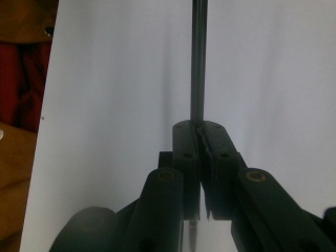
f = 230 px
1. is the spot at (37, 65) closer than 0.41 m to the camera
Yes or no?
yes
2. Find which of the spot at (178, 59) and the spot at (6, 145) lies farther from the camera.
spot at (6, 145)
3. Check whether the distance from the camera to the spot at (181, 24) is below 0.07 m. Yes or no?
no
